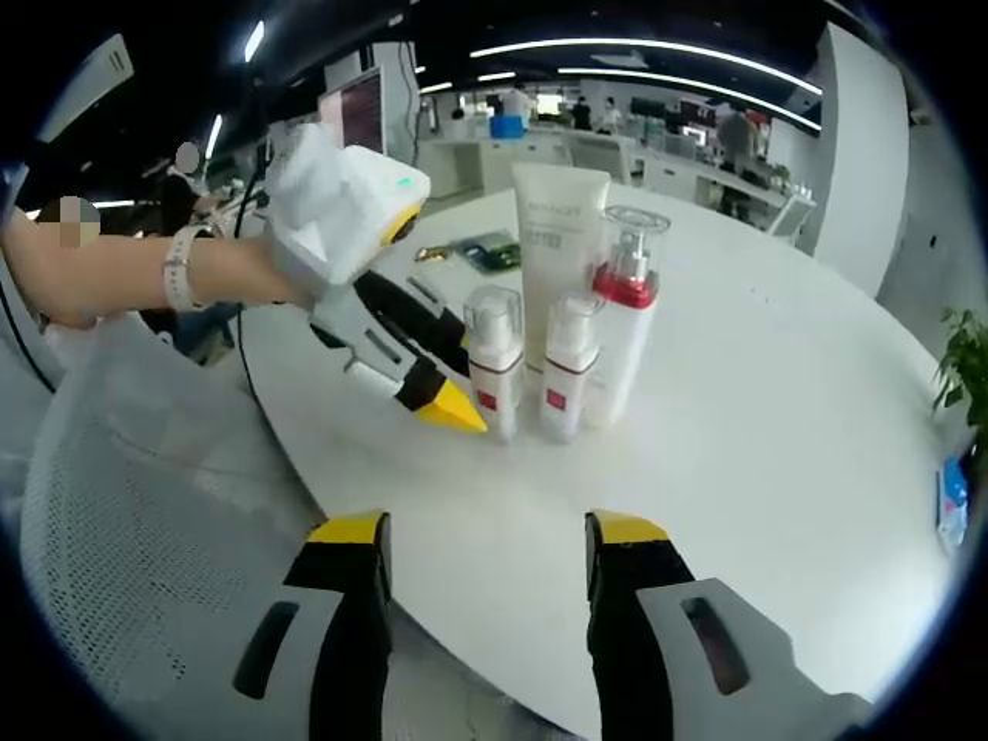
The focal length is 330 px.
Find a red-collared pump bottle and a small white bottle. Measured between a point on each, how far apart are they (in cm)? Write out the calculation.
Red-collared pump bottle: at (625, 281), depth ≈ 16.8 cm
Small white bottle: at (491, 312), depth ≈ 17.1 cm
Offset in the image plane ≈ 7.8 cm
Depth offset = 17.1 − 16.8 = 0.3 cm
Total distance = √(offset in the image plane² + depth offset²) = √(7.8² + 0.3²) = 7.8 cm
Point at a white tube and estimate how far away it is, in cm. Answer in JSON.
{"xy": [561, 199], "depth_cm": 17.0}
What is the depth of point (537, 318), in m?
0.227
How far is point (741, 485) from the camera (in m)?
0.196
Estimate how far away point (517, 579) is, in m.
0.174
